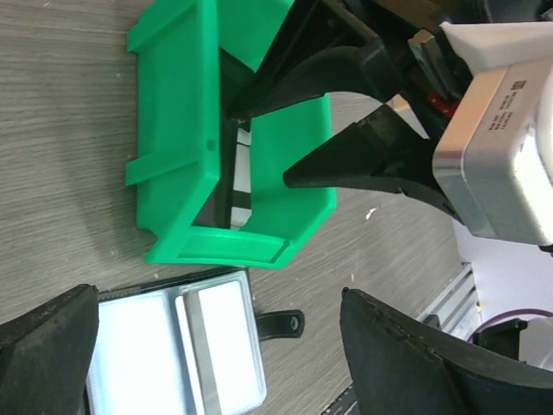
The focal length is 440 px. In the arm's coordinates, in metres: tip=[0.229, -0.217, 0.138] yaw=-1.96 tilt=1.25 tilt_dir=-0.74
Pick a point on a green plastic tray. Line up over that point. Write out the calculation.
Green plastic tray: pixel (179, 34)
Where the gripper would land: (58, 314)
Offset right in the image ≈ 0.030 m
Offset up in the image ≈ 0.157 m
Image right, in the arm's axes = (cos(yaw), sin(yaw)) = (cos(-1.96), sin(-1.96)) = (-0.379, -0.925)
Image up, in the arm's axes = (-sin(yaw), cos(yaw)) = (0.925, -0.379)
Move = offset right × image right + offset up × image up = 0.030 × (-0.379, -0.925) + 0.157 × (0.925, -0.379) = (0.134, -0.087) m
Goal = tip + move = (0.229, -0.217) + (0.134, -0.087) = (0.363, -0.304) m
Length of the move = √(0.134² + (-0.087)²) = 0.160 m
Already lined up (within 0.02 m)? 0.160 ≥ 0.02, so no
